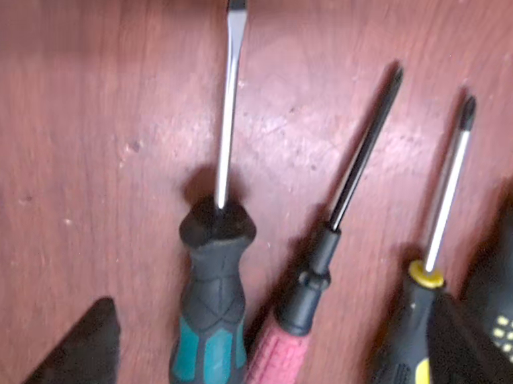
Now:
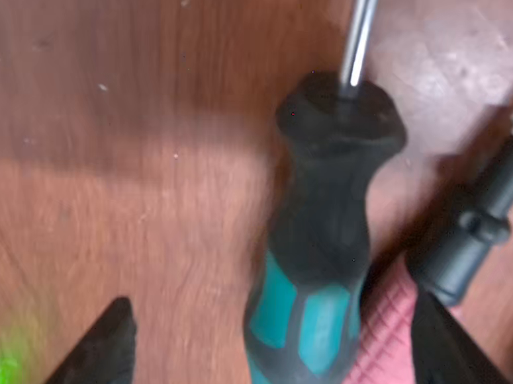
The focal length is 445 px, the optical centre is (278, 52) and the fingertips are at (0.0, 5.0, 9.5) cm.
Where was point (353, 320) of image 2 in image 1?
[239, 354]
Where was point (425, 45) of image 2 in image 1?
[267, 176]
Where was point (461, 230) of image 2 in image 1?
[301, 285]
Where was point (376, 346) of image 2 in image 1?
[259, 372]
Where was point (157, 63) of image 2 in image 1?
[104, 204]
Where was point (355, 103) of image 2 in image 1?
[224, 216]
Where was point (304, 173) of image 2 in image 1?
[197, 263]
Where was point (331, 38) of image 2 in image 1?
[210, 179]
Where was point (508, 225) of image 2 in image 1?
[328, 277]
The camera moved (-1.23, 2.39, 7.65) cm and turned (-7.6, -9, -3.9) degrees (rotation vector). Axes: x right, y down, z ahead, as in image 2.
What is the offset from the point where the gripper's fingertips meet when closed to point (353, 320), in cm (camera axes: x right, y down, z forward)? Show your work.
Same point in image 1: (239, 354)
Lens distortion: small
Corrected for the turn = (239, 354) rotated by (7.6, 9, 3.9) degrees = (292, 273)
Disparity in x = 292 - 353 = -61 px
Pixels from centre = 292 - 278 = 14 px
Depth = (focal length · move right - pixels from centre · move ahead) / disparity = (445 · (-1.23) - 14 · 7.65) / (-61) = (-547.35 - 107.1) / (-61) = -654.45 / (-61) = 10.7 cm
Right of the camera ≈ 1.8 cm
Down from the camera ≈ 6.0 cm
From the fingertips = (right, down, depth) - fingertips = (1.8, 6.0, 10.7) - (0.0, 5.0, 9.5) = (1.8, 1.0, 1.2) cm
Between the fingers? maybe
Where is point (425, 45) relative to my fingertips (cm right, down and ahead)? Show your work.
Same point in image 1: (267, 176)
Lens distortion: small
Corrected for the turn = (267, 176) rotated by (7.6, 9, 3.9) degrees = (330, 116)
Disparity in x = 330 - 425 = -95 px
Pixels from centre = 330 - 278 = 52 px
Depth = (focal length · move right - pixels from centre · move ahead) / disparity = (445 · (-1.23) - 52 · 7.65) / (-95) = (-547.35 - 397.8) / (-95) = -945.15 / (-95) = 9.9 cm
Right of the camera = (x - centre x) · depth / focal length = (425 - 278) · 9.9 / 445 = 3.3 cm
Down from the camera = (y - centre y) · depth / focal length = (45 - 52) · 9.9 / 445 = -0.2 cm
From the fingertips = (right, down, depth) - fingertips = (3.3, -0.2, 9.9) - (0.0, 5.0, 9.5) = (3.3, -5.2, 0.4) cm
Between the fingers? no
